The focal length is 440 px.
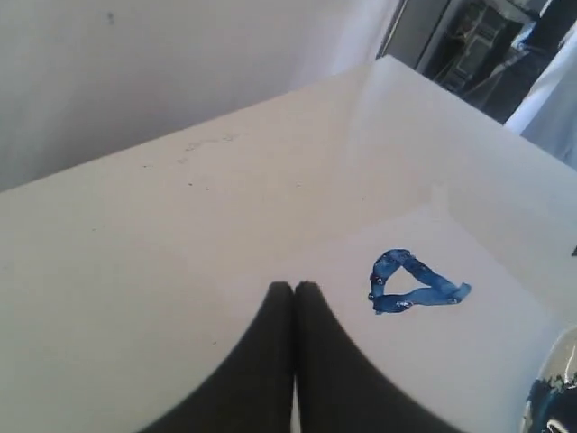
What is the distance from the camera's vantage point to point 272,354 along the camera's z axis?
0.081m

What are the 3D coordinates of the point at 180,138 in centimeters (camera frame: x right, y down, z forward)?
(-11.2, -6.1, 46.9)

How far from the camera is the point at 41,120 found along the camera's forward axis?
17.06 inches

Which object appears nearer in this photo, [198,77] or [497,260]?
[497,260]

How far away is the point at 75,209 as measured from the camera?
0.368m

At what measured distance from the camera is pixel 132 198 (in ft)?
1.290

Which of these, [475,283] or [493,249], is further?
[493,249]

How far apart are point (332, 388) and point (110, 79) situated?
45.9 cm

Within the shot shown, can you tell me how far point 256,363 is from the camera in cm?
7.8

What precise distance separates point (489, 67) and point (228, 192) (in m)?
1.761

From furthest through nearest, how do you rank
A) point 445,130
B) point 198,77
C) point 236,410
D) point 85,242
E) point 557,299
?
point 445,130, point 198,77, point 557,299, point 85,242, point 236,410

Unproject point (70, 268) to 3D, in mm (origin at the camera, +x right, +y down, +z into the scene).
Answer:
(-160, 53, 331)

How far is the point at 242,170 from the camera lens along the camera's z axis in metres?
0.461

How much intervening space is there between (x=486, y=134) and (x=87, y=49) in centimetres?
55.5

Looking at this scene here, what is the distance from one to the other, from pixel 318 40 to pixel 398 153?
257mm

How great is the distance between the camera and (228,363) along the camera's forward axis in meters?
0.078

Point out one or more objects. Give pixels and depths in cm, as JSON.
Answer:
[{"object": "paper", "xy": [469, 343], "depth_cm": 38.3}, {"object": "blue triangle", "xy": [416, 299], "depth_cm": 40.0}]

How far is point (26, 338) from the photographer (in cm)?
28.8
